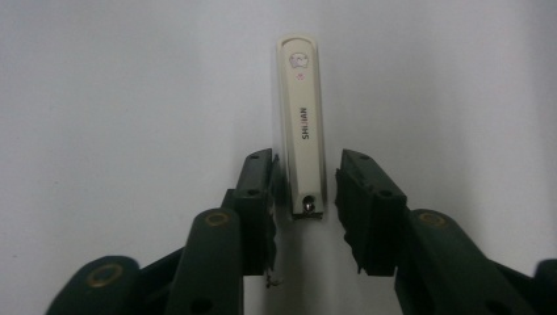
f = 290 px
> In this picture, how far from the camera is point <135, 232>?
10.7 cm
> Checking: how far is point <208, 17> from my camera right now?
11.4 cm
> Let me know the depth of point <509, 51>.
12.0 cm
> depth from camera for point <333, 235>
11.1 cm
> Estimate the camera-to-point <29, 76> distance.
10.9 cm
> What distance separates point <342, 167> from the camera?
9.4 cm
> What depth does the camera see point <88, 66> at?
11.0 cm
